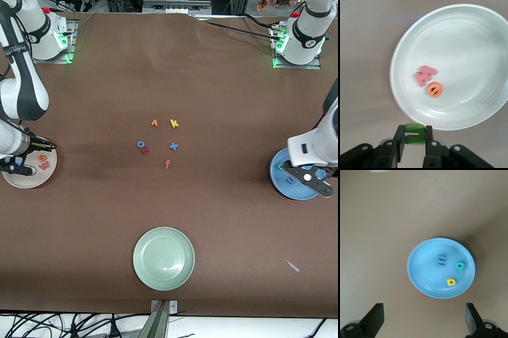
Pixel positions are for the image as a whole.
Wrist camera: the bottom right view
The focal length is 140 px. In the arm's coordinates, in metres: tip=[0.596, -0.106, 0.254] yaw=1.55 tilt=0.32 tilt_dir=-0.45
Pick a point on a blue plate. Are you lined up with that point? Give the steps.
Blue plate: pixel (422, 273)
Going straight down, the gripper lands at: (441, 244)
Error right in the picture ≈ -0.060 m
Error up in the picture ≈ -0.098 m
Picture right, in the arm's axes = (cos(yaw), sin(yaw)) = (cos(1.55), sin(1.55)) = (0.021, 1.000)
Picture up, in the arm's axes = (-sin(yaw), cos(yaw)) = (-1.000, 0.021)
Move = error right * picture right + error up * picture up = -0.060 * (0.021, 1.000) + (-0.098) * (-1.000, 0.021) = (0.097, -0.062) m
Goal = tip + move = (0.596, -0.106) + (0.097, -0.062) = (0.693, -0.168) m
Distance to move = sqrt(0.097^2 + (-0.062)^2) = 0.115 m
Lined up (within 0.02 m)? 0.115 >= 0.02, so no
